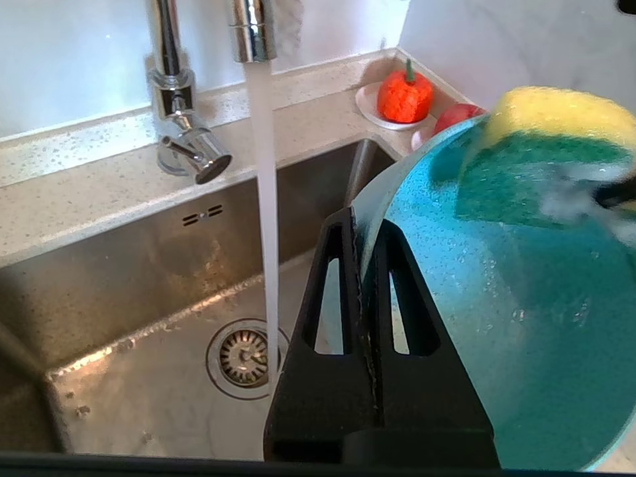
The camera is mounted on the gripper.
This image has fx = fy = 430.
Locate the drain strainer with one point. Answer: x=244, y=358
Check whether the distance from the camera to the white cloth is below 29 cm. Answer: I can't see the white cloth here.
